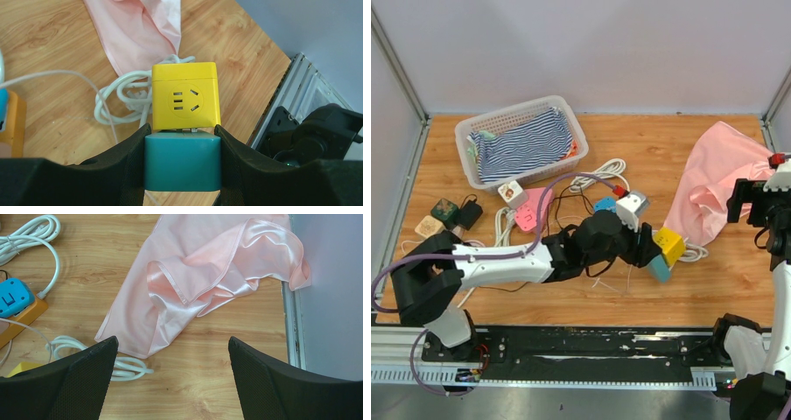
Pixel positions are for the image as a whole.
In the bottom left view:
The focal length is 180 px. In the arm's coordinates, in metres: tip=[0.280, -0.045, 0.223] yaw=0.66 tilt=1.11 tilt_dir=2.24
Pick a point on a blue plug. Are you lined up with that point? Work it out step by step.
Blue plug: at (13, 298)
Spot straight below the gripper: (177, 352)
Error right in the picture ≈ -0.294 m
Error up in the picture ≈ 0.090 m
Picture right, in the arm's axes = (cos(yaw), sin(yaw)) = (cos(0.66), sin(0.66)) = (0.790, 0.613)
Picture up, in the arm's axes = (-sin(yaw), cos(yaw)) = (-0.613, 0.790)
Move = error right × picture right + error up × picture up = -0.294 × (0.790, 0.613) + 0.090 × (-0.613, 0.790) = (-0.287, -0.109) m
Target = tip + move = (0.280, -0.045) + (-0.287, -0.109) = (-0.007, -0.154) m
Distance to move = √((-0.287)² + (-0.109)²) = 0.307 m
Lined up (within 0.02 m)? 0.307 ≥ 0.02, so no
